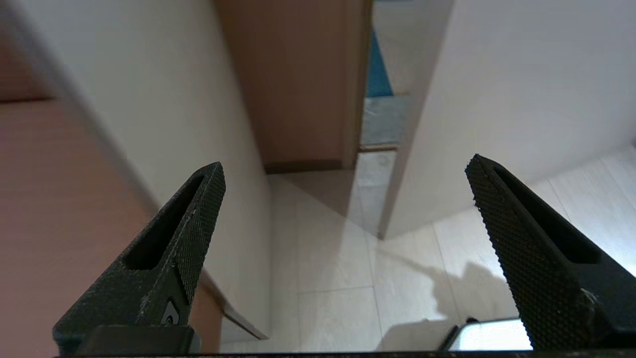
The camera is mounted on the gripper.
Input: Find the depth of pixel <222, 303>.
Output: 20.2 inches
